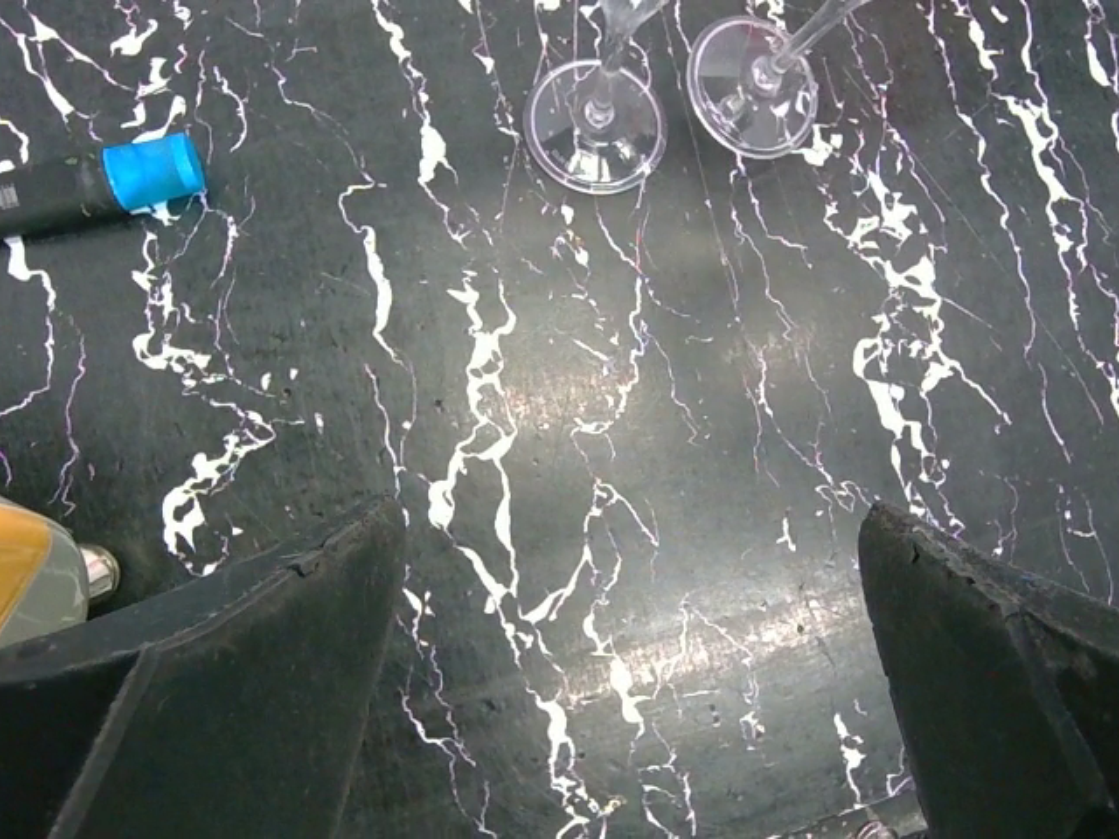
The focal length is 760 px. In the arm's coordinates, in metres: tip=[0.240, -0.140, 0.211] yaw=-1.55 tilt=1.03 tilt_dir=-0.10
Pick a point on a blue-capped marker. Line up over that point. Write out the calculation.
Blue-capped marker: at (55, 196)
Spot straight below the gripper: (554, 526)
Gap right in the picture ≈ -0.208 m
Gap up in the picture ≈ 0.133 m
Picture right, in the arm's axes = (cos(yaw), sin(yaw)) = (cos(-1.55), sin(-1.55)) = (0.021, -1.000)
Picture up, in the arm's axes = (-sin(yaw), cos(yaw)) = (1.000, 0.021)
Move = gap right × picture right + gap up × picture up = -0.208 × (0.021, -1.000) + 0.133 × (1.000, 0.021) = (0.129, 0.211) m
Goal = tip + move = (0.240, -0.140) + (0.129, 0.211) = (0.369, 0.071) m
Distance to move = √(0.129² + 0.211²) = 0.247 m
Lined up before moving (within 0.02 m)? 0.247 ≥ 0.02, so no
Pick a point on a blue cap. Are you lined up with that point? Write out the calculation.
Blue cap: at (152, 170)
Spot straight below the gripper: (554, 526)
Gap right in the picture ≈ -0.172 m
Gap up in the picture ≈ 0.147 m
Picture right, in the arm's axes = (cos(yaw), sin(yaw)) = (cos(-1.55), sin(-1.55)) = (0.021, -1.000)
Picture up, in the arm's axes = (-sin(yaw), cos(yaw)) = (1.000, 0.021)
Move = gap right × picture right + gap up × picture up = -0.172 × (0.021, -1.000) + 0.147 × (1.000, 0.021) = (0.143, 0.175) m
Goal = tip + move = (0.240, -0.140) + (0.143, 0.175) = (0.383, 0.035) m
Distance to move = √(0.143² + 0.175²) = 0.226 m
Lined up (within 0.02 m)? 0.226 ≥ 0.02, so no
